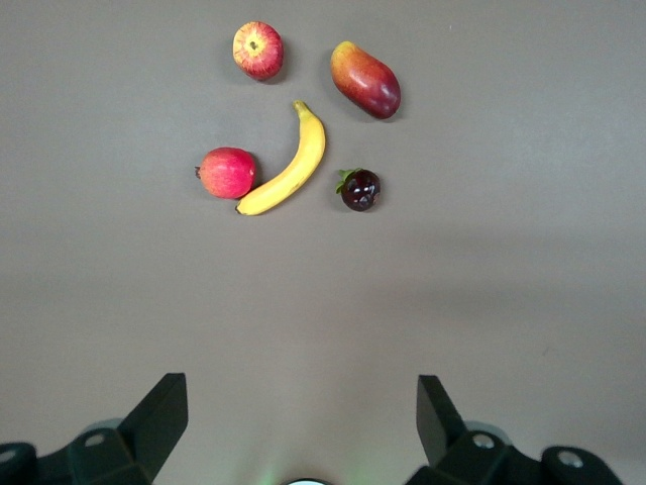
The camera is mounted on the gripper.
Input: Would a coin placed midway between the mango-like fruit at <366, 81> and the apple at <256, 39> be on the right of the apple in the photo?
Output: yes
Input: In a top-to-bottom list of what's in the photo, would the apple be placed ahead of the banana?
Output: yes
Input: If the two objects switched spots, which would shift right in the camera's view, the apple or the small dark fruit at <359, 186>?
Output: the apple
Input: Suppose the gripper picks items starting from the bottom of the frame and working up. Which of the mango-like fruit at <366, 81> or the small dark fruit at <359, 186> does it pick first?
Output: the small dark fruit
